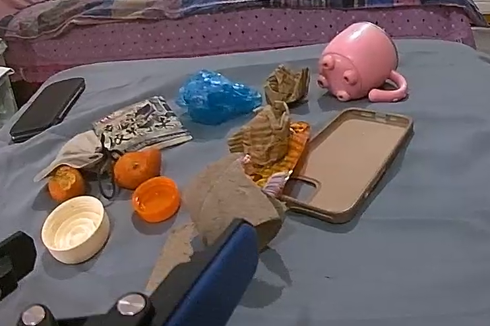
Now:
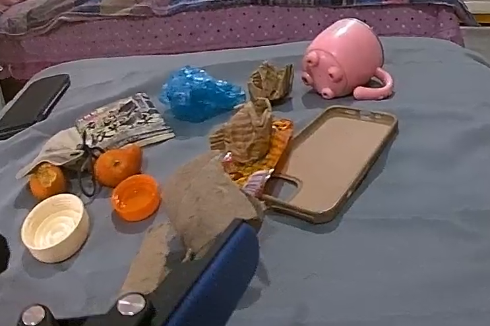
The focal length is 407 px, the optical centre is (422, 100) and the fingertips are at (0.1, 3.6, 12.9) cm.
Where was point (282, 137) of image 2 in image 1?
[300, 139]
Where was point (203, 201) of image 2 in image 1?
[225, 203]
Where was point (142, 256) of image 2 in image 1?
[166, 257]
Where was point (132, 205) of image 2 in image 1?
[152, 207]
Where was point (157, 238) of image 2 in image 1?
[181, 239]
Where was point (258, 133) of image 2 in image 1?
[276, 136]
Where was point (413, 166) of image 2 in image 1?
[428, 168]
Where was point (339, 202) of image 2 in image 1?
[356, 203]
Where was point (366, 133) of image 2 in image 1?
[382, 135]
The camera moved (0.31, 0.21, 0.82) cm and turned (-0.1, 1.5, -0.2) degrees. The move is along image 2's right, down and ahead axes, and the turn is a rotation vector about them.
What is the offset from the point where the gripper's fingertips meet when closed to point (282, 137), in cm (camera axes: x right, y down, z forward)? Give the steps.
In image 1: (300, 139)
Lens distortion: small
With the camera's turn undone = (300, 139) rotated by (0.1, -1.5, 0.2) degrees = (288, 138)
Disparity in x = 288 - 282 = 6 px, too small to triangulate
Estimated depth ≈ 31.9 cm
Right of the camera ≈ -11.5 cm
Down from the camera ≈ 3.0 cm
Offset = (right, down, depth) - fingertips = (-11.5, 3.0, 31.9) - (0.1, 3.6, 12.9) = (-11.6, -0.6, 19.0) cm
Between the fingers? no
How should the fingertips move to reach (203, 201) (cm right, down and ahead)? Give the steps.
In image 1: (225, 203)
Lens distortion: too large to triangulate
Estimated depth ≈ 20.6 cm
Right of the camera ≈ -12.7 cm
Down from the camera ≈ 5.8 cm
Offset = (right, down, depth) - fingertips = (-12.7, 5.8, 20.6) - (0.1, 3.6, 12.9) = (-12.8, 2.2, 7.7) cm
Between the fingers? no
